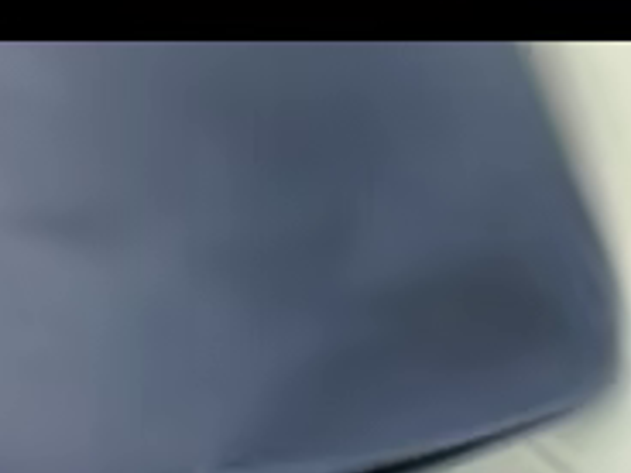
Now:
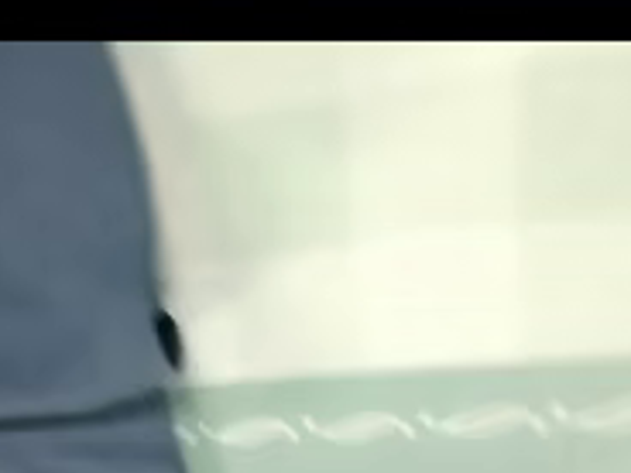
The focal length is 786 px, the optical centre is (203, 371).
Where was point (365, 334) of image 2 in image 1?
out of view
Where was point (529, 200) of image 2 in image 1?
out of view
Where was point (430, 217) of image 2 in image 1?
out of view
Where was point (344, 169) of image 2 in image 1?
out of view
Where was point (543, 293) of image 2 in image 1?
out of view
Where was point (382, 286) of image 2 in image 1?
out of view
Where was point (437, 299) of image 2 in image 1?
out of view
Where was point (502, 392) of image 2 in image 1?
out of view
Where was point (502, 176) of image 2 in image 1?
out of view
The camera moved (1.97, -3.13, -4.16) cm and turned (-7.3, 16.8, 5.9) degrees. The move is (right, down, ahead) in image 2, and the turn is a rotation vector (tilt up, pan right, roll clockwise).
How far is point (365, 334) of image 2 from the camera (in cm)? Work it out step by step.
Match in image 1: out of view, so can't triangulate
Depth ≈ 23.5 cm
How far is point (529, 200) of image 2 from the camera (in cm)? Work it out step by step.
Match in image 1: out of view, so can't triangulate
Depth ≈ 20.2 cm
